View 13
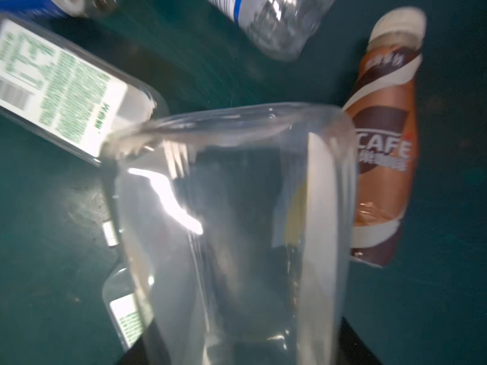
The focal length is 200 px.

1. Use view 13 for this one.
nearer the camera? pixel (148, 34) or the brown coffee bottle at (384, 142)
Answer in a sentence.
The nearer one is the brown coffee bottle at (384, 142).
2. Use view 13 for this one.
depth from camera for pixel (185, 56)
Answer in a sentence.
It's roughly 16.6 cm from the lens.
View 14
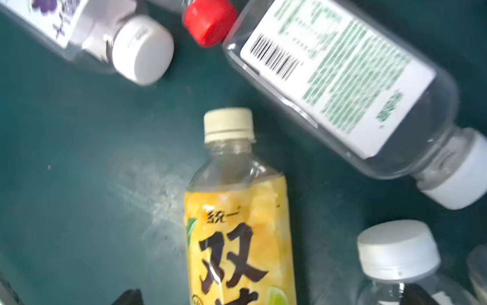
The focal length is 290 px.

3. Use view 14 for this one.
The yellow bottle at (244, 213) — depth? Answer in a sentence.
The yellow bottle at (244, 213) sits about 16.1 cm away.
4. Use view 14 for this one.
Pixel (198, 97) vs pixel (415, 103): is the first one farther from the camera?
Yep.
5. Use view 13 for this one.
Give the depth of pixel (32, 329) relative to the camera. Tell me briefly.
Maybe 20.2 cm.
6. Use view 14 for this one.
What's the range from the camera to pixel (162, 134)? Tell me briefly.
Roughly 22.9 cm from the viewpoint.
